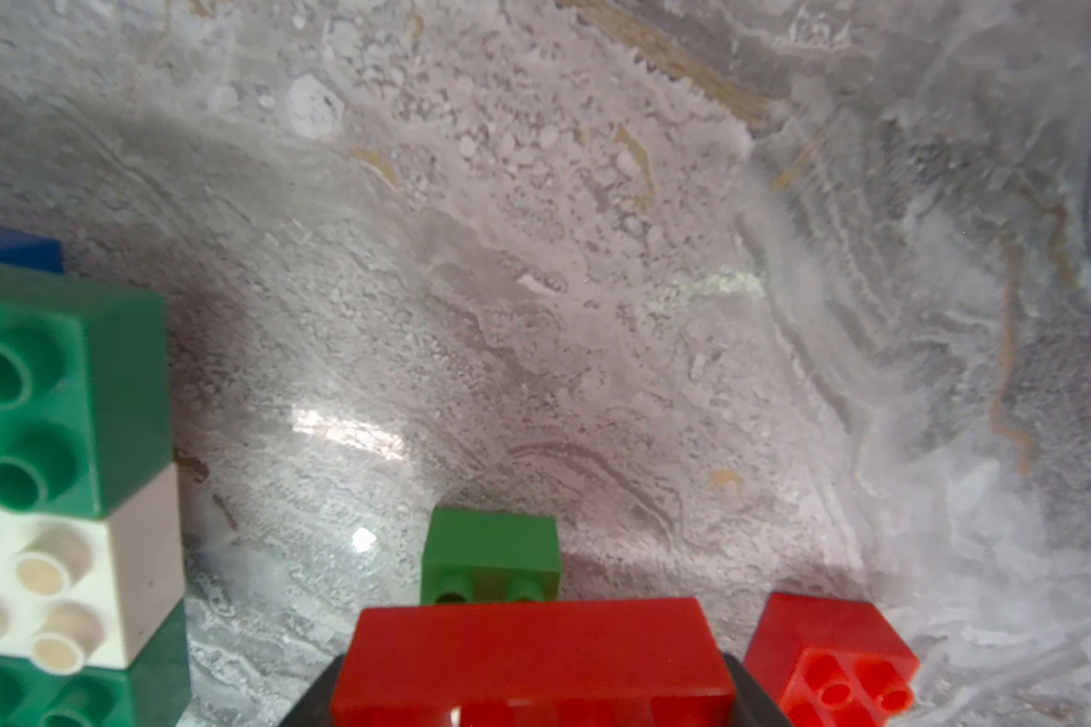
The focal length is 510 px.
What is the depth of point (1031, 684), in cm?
16.0
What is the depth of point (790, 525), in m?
0.135
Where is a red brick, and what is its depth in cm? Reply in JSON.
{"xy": [532, 704], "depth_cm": 7.7}
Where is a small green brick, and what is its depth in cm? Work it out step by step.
Pixel: (491, 551)
Opposite edges: (422, 555), (561, 562)
Apparent size = sqrt((561 - 422)**2 + (562 - 555)**2) = 139 px
Actual size ~ 3.2 cm
Depth = focal length * actual size / apparent size = 510 * 3.2 / 139 = 11.7 cm
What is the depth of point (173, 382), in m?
0.115
